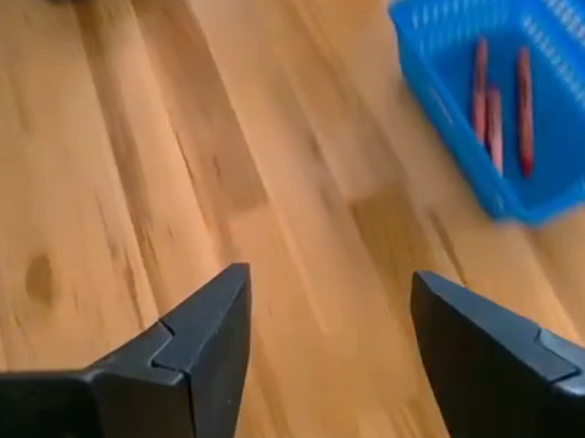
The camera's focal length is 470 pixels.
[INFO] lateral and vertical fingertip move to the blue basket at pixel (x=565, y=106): right by 16.2 cm; up by 1.1 cm
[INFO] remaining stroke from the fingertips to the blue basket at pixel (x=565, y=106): 21.1 cm
